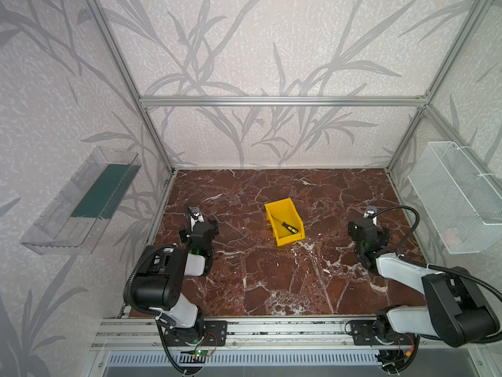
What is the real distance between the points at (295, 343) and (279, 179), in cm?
70.9
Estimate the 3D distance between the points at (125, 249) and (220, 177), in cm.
52.0
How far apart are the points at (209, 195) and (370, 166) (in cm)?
88.0
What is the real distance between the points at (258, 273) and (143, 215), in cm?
57.9
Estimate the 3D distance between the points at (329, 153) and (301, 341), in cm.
85.6
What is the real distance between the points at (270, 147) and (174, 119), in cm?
46.4
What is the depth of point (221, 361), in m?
0.709
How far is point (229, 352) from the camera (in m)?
0.726
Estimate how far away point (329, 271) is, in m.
0.886
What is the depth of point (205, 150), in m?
1.186
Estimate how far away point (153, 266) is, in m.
0.529
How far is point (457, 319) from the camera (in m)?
0.426
